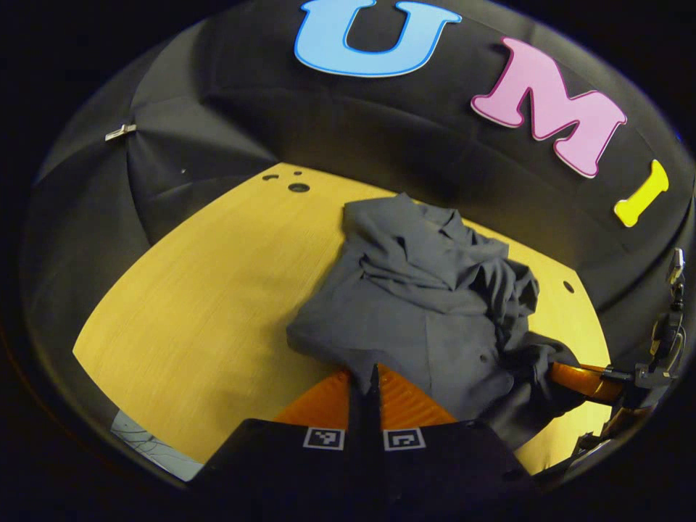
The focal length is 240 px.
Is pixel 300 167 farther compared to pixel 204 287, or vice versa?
pixel 300 167

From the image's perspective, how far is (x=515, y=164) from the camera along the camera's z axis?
1.254 feet

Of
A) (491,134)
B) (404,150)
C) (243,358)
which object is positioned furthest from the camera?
(404,150)

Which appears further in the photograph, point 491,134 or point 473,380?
point 491,134

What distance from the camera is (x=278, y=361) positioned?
225mm

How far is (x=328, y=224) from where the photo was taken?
432 millimetres

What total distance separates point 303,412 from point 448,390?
21.3 centimetres

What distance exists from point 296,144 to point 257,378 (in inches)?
23.99

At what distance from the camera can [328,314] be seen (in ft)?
0.887

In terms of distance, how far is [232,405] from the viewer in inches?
6.78

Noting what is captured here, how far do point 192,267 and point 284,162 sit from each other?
47.3 centimetres

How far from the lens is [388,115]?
15.94 inches

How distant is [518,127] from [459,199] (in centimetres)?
27.8

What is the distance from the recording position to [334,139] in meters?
0.507

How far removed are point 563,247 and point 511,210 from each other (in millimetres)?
246

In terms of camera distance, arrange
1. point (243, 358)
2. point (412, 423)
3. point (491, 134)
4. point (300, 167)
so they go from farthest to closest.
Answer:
point (300, 167) > point (491, 134) > point (243, 358) > point (412, 423)

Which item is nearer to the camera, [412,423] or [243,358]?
[412,423]

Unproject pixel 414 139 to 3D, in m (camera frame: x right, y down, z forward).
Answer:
(0.142, -0.311, 0.439)

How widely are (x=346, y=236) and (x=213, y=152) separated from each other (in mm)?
522

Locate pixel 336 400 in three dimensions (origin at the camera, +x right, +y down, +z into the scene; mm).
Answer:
(-7, 76, 94)

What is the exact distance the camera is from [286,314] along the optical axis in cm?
27.6

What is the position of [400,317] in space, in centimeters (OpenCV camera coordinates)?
(6.8, 8.4, 28.7)

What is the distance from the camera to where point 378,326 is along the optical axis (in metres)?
0.271
